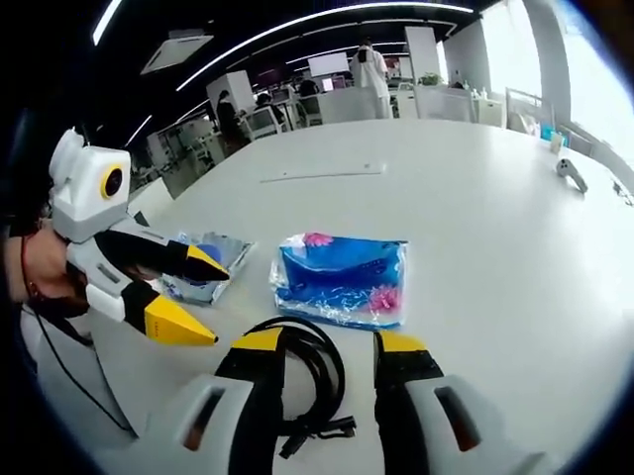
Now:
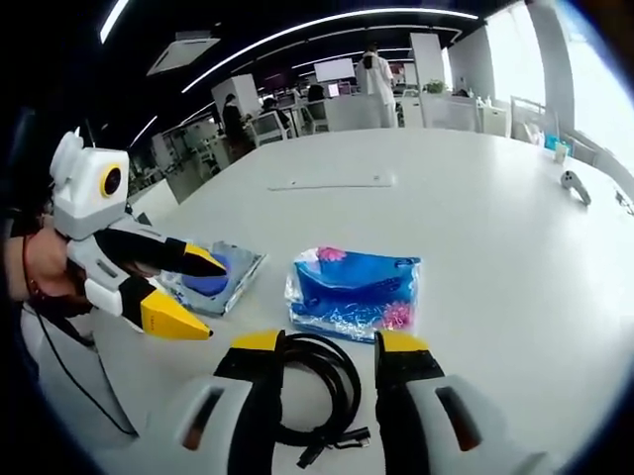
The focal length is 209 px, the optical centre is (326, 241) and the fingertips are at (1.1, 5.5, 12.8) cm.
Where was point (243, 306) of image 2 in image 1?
[231, 294]
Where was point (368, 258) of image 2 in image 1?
[355, 242]
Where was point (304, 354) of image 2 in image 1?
[290, 340]
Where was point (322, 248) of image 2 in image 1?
[309, 234]
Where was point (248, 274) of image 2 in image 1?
[236, 262]
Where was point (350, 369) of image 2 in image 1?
[333, 354]
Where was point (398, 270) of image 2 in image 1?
[384, 252]
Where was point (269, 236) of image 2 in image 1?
[260, 225]
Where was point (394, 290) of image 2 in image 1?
[381, 273]
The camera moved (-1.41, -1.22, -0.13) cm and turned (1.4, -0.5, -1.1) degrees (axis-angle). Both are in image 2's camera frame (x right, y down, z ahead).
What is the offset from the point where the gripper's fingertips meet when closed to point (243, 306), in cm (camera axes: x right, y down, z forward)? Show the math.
Match in image 1: (231, 294)
Lens distortion: too large to triangulate
Estimated depth ≈ 24.2 cm
Right of the camera ≈ -10.6 cm
Down from the camera ≈ 8.2 cm
Offset = (right, down, depth) − fingertips = (-10.6, 8.2, 24.2) − (1.1, 5.5, 12.8) = (-11.7, 2.7, 11.4) cm
Between the fingers? no
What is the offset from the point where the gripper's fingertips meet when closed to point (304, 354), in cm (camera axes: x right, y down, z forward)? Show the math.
Match in image 1: (290, 340)
Lens distortion: too large to triangulate
Estimated depth ≈ 17.4 cm
Right of the camera ≈ -2.0 cm
Down from the camera ≈ 10.6 cm
Offset = (right, down, depth) − fingertips = (-2.0, 10.6, 17.4) − (1.1, 5.5, 12.8) = (-3.1, 5.1, 4.6) cm
Between the fingers? no
